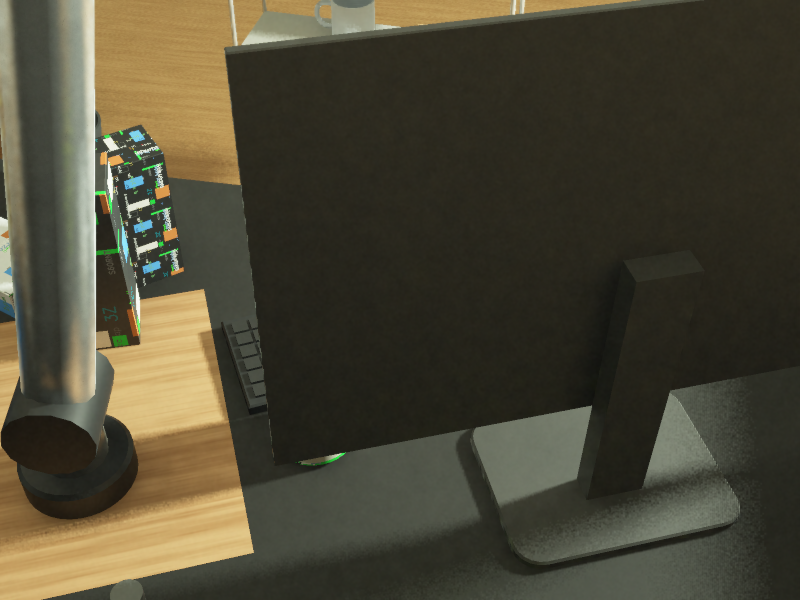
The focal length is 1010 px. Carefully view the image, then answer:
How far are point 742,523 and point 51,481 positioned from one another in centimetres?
62.8

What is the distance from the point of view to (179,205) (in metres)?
1.26

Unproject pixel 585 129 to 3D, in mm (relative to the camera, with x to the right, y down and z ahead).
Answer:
(123, -113, 672)

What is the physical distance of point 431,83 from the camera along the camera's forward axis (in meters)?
0.62

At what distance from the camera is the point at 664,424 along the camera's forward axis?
3.274ft

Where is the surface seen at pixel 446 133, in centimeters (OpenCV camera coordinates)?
(3.0, -10.6, 64.6)

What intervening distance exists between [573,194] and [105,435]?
1.619 feet

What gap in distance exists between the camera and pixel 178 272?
1.17 meters

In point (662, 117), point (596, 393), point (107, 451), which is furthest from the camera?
point (107, 451)

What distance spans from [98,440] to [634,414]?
46.0 centimetres

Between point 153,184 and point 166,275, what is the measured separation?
0.13 metres

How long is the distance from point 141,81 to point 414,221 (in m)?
2.59

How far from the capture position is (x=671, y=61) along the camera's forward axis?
0.65 meters

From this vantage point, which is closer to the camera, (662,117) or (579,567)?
(662,117)

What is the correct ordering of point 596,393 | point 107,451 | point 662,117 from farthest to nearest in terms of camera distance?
point 107,451 > point 596,393 > point 662,117

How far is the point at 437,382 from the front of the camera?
0.81m

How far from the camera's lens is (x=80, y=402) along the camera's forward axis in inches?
33.73

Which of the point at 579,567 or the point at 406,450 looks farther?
the point at 406,450

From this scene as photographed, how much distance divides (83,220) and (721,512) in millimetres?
610

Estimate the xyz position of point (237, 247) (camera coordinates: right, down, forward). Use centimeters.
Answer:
(-19.3, -6.2, 120.4)

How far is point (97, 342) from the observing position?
107.0 centimetres

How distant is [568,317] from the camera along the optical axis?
795 mm
